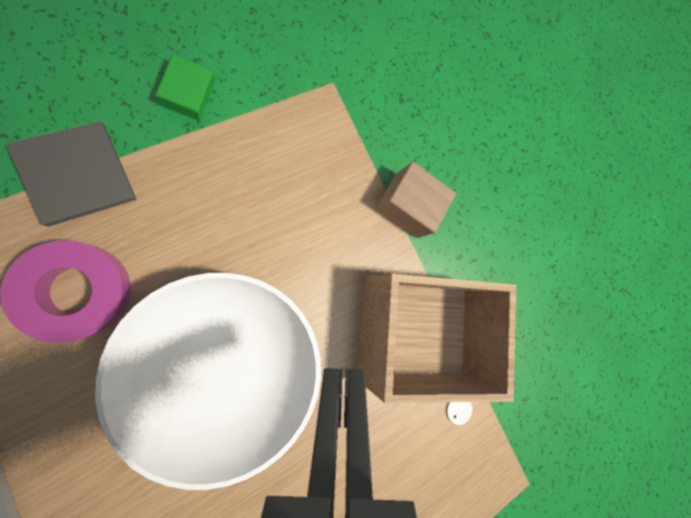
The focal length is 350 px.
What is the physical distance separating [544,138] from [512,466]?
0.333 m

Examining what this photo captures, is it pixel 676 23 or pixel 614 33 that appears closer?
pixel 614 33

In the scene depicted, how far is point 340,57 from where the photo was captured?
312 mm

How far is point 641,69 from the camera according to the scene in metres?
0.420

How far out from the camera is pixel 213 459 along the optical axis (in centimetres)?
23.3

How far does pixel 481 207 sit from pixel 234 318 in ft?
0.824

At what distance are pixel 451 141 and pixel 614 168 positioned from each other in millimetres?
212

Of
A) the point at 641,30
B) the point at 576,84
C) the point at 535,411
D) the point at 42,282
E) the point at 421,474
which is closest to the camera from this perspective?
the point at 42,282

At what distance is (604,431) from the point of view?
36.2cm

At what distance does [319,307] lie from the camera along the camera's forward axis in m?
0.289

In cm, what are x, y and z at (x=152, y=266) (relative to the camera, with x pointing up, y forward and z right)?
(-0.5, 25.7, -14.4)

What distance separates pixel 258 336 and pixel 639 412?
417 mm

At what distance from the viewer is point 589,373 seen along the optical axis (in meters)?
0.363

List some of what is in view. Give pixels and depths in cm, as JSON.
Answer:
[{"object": "block", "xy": [416, 200], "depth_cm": 28.4}, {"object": "tile", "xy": [71, 173], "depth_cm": 24.0}, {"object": "bowl", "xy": [207, 381], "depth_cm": 25.7}, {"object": "bin", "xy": [437, 340], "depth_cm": 31.3}, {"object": "key", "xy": [459, 412], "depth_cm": 31.4}]

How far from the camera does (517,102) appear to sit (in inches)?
14.32

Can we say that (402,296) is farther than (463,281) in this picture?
Yes

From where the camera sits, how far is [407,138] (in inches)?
12.77

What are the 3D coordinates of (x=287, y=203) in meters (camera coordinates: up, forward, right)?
(0.046, 0.288, -0.048)
